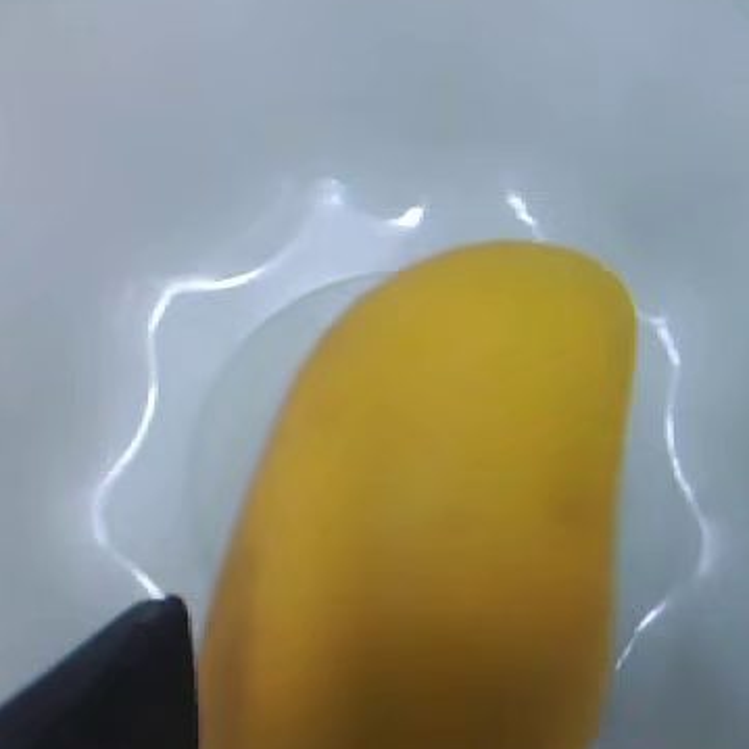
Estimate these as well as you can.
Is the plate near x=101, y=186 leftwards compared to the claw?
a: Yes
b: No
a
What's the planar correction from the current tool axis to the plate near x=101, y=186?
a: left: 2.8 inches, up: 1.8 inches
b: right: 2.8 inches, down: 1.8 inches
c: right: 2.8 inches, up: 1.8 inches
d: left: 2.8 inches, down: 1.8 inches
a
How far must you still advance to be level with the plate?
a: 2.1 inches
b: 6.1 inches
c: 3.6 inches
c
